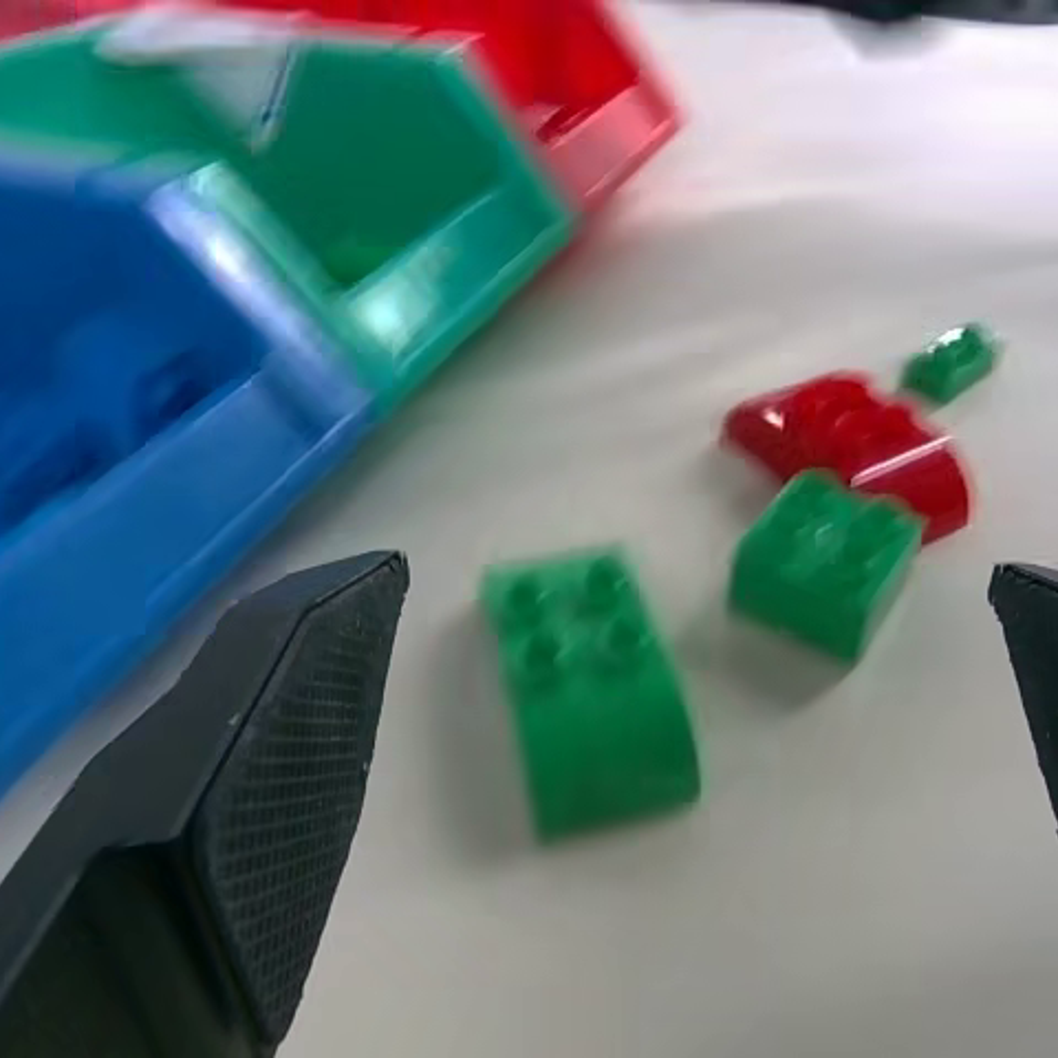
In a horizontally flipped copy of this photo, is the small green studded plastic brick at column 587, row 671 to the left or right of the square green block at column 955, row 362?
Right.

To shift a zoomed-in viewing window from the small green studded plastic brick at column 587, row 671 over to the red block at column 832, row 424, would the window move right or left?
Right.

